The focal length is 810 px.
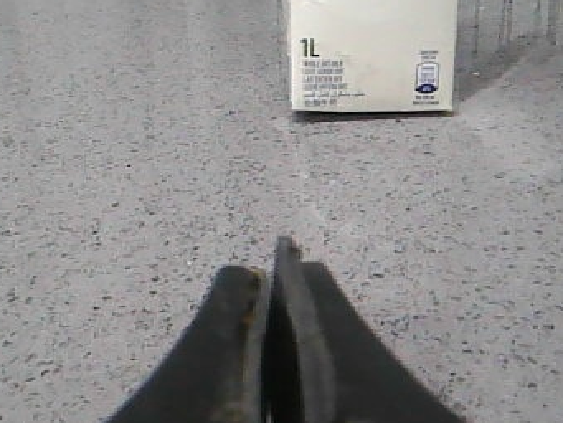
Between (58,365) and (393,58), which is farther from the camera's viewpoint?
(393,58)

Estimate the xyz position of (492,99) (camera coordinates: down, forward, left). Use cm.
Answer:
(-5.3, 38.5, -10.1)

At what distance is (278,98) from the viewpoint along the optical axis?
400mm

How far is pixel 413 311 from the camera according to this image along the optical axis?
250 mm

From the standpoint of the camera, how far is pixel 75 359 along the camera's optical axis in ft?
0.781

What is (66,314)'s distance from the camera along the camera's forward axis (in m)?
0.256

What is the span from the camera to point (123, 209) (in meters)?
0.312

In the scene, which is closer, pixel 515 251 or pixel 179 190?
pixel 515 251

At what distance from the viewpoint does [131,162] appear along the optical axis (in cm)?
34.6

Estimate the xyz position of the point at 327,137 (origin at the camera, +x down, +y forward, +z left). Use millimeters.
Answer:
(-33, 358, -21)

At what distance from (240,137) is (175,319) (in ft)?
0.425

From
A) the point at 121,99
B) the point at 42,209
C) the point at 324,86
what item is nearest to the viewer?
the point at 42,209

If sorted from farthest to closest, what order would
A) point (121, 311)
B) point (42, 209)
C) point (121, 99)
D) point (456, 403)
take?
1. point (121, 99)
2. point (42, 209)
3. point (121, 311)
4. point (456, 403)

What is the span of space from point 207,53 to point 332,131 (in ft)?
0.436

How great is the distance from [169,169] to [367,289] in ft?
0.380

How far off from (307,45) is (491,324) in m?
0.160

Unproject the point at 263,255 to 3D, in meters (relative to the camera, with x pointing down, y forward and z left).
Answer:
(0.015, 0.280, 0.006)

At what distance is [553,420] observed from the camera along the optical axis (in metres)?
0.211

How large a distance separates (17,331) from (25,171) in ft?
0.367

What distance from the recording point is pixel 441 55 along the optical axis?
354 mm

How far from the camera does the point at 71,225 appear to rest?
302mm

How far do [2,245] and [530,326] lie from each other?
0.181 meters

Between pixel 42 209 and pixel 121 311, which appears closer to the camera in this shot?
pixel 121 311
